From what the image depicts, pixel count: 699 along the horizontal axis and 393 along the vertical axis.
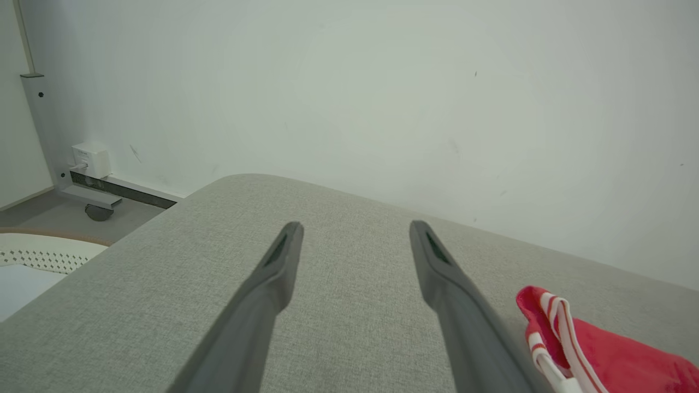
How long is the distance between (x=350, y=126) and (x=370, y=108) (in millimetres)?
65

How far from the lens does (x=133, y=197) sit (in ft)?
2.909

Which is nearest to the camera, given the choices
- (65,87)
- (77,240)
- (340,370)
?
(340,370)

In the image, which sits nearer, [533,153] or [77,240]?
[77,240]

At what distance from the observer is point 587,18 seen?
520 millimetres

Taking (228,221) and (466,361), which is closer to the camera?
(466,361)

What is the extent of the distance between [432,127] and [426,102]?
0.060 meters

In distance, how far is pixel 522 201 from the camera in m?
0.699

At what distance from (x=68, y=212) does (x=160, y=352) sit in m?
0.942

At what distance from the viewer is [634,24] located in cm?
51.0

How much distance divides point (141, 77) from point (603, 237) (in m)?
1.343

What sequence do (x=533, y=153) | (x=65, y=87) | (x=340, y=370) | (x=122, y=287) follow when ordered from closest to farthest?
(x=340, y=370)
(x=122, y=287)
(x=533, y=153)
(x=65, y=87)

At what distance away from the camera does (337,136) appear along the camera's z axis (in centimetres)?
69.3

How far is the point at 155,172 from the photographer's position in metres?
0.840

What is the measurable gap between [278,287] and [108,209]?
39.05 inches

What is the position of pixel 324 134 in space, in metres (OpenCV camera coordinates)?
(-0.067, -0.195, 0.696)

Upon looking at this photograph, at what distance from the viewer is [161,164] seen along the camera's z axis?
82.0 cm

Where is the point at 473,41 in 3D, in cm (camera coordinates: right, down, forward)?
(26.8, -36.3, 56.7)

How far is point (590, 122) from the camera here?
598mm

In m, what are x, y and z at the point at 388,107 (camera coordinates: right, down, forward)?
(0.093, -0.245, 0.646)

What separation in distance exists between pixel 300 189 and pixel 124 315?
0.287m

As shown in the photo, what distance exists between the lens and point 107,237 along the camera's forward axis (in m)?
0.730

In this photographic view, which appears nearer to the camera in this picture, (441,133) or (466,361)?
(466,361)
